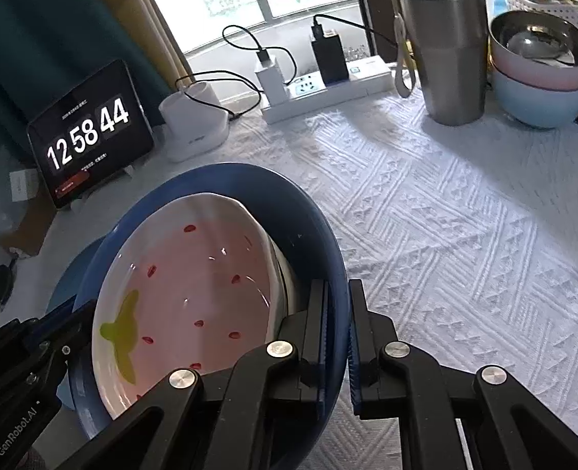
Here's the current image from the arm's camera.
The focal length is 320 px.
What's the depth of the worktop located at <514, 239> in this frame? Reply in plain English. The worktop located at <514, 239> sits about 0.201 m away.
Quick one: the point at <562, 118> nearer the lens than the point at <241, 264>? No.
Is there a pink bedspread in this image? No.
